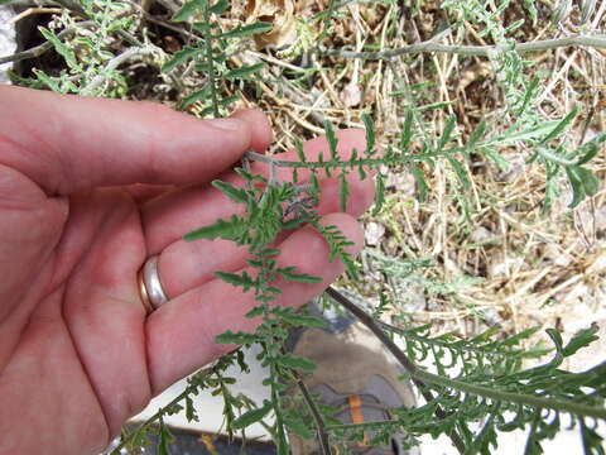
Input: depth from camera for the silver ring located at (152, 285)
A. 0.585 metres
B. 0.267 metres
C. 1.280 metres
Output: B. 0.267 metres
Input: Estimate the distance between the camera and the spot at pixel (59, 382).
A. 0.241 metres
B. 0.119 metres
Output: A. 0.241 metres
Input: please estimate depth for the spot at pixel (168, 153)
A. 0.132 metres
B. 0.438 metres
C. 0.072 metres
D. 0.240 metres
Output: D. 0.240 metres
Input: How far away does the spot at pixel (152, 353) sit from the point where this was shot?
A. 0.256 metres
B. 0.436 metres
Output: A. 0.256 metres
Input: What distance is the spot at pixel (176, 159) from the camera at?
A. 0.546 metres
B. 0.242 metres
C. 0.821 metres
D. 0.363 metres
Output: B. 0.242 metres
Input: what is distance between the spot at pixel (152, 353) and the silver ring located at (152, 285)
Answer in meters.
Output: 0.025 metres
